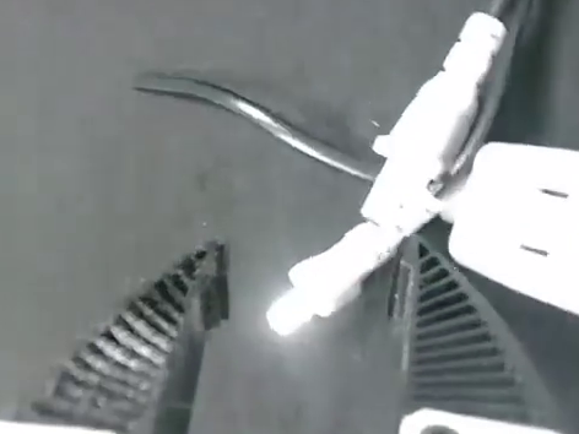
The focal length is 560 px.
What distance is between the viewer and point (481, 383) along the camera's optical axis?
3.58 inches

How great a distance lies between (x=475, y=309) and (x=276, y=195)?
0.082m

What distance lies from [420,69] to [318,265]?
2.36 inches

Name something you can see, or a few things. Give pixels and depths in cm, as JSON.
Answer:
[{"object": "loose white plug", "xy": [418, 150], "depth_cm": 13.1}, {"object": "white outlet", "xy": [567, 232], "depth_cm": 11.1}]

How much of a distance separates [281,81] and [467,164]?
0.068 meters

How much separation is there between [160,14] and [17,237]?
124 mm

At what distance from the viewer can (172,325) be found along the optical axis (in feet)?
0.338

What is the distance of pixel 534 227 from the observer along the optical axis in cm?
11.4

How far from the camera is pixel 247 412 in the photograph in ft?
0.577

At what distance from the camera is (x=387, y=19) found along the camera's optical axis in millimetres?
157

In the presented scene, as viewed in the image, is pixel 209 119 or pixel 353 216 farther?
pixel 209 119

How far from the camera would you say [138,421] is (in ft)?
0.276

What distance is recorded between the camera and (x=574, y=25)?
0.131 m

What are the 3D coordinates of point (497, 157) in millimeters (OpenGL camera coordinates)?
(45, 13, -121)

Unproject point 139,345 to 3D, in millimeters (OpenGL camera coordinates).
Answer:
(-26, -22, -97)

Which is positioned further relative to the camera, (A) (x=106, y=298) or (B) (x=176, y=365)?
(A) (x=106, y=298)

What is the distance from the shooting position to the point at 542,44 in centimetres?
13.4

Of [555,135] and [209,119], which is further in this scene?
[209,119]
